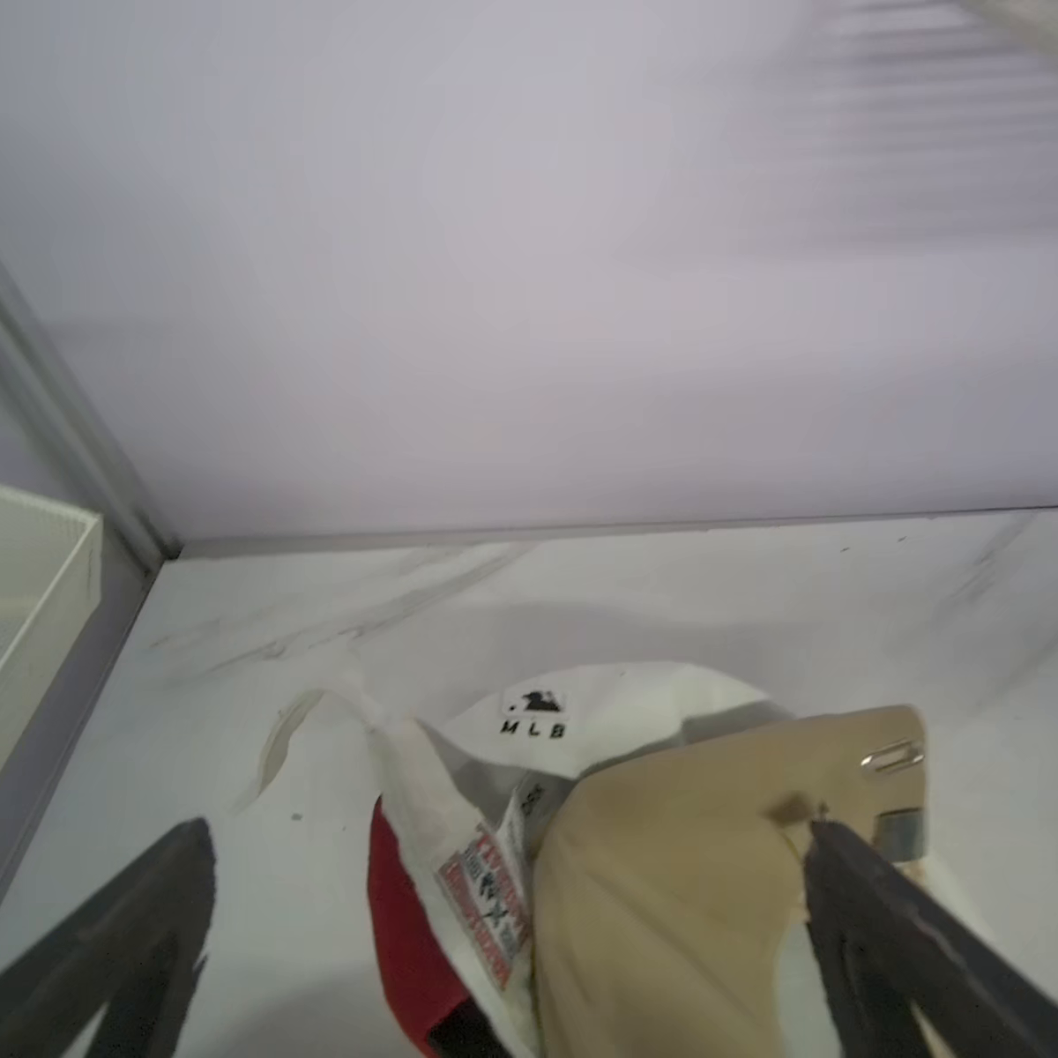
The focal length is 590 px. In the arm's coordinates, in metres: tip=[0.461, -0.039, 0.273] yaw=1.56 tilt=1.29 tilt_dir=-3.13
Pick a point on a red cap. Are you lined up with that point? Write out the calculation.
Red cap: pixel (408, 927)
Going straight down, the gripper lands at: (544, 1025)
Offset right in the picture ≈ -0.044 m
Offset up in the picture ≈ 0.024 m
Picture right, in the arm's axes = (cos(yaw), sin(yaw)) = (cos(1.56), sin(1.56)) = (0.011, 1.000)
Picture up, in the arm's axes = (-sin(yaw), cos(yaw)) = (-1.000, 0.011)
Move = offset right × picture right + offset up × picture up = -0.044 × (0.011, 1.000) + 0.024 × (-1.000, 0.011) = (-0.024, -0.044) m
New position = tip + move = (0.461, -0.039) + (-0.024, -0.044) = (0.437, -0.083) m
Distance to move = √((-0.024)² + (-0.044)²) = 0.050 m
Lined up (within 0.02 m)? 0.050 ≥ 0.02, so no
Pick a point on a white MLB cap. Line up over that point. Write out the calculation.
White MLB cap: pixel (536, 725)
Going straight down, the gripper lands at: (544, 1025)
Offset right in the picture ≈ 0.000 m
Offset up in the picture ≈ 0.092 m
Picture right, in the arm's axes = (cos(yaw), sin(yaw)) = (cos(1.56), sin(1.56)) = (0.011, 1.000)
Picture up, in the arm's axes = (-sin(yaw), cos(yaw)) = (-1.000, 0.011)
Move = offset right × picture right + offset up × picture up = 0.000 × (0.011, 1.000) + 0.092 × (-1.000, 0.011) = (-0.092, 0.001) m
New position = tip + move = (0.461, -0.039) + (-0.092, 0.001) = (0.369, -0.038) m
Distance to move = √((-0.092)² + 0.001²) = 0.092 m
Lined up before moving (within 0.02 m)? 0.092 ≥ 0.02, so no
